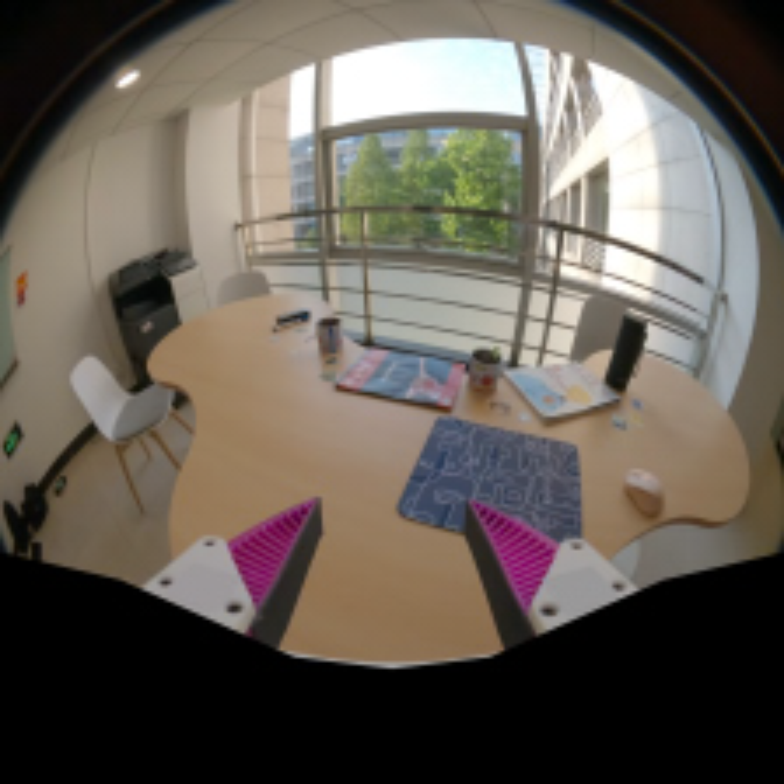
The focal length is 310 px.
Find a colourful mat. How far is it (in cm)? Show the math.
Pixel: (397, 376)
Opposite edges: (350, 367), (457, 387)
Span in pixels = sqrt((457 - 350)^2 + (387 - 367)^2) = 109 px
Physical span: about 27.4 cm
Depth = focal length * physical span / span in pixels = 310 * 27.4 / 109 = 77.9 cm
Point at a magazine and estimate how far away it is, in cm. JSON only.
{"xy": [561, 390], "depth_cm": 68.2}
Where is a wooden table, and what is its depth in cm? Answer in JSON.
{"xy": [246, 439], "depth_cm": 57.8}
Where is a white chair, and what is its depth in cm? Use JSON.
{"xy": [131, 411], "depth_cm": 107.0}
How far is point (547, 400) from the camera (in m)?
0.648
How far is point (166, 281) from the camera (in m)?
1.557
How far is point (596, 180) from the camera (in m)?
1.256
